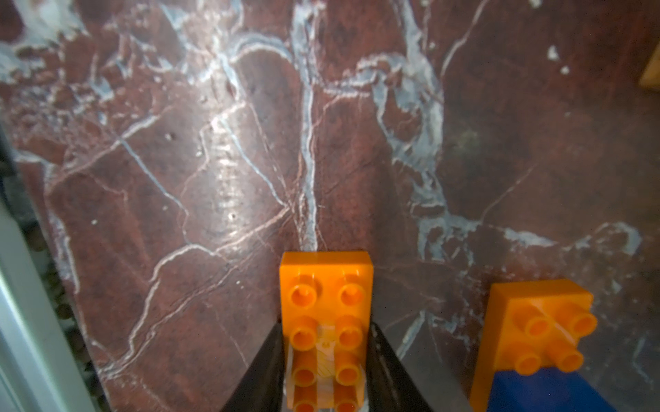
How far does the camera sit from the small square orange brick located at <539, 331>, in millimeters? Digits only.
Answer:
84
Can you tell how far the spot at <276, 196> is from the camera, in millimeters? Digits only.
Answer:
80
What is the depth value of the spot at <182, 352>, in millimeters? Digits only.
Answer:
98
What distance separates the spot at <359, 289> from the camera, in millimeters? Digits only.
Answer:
78
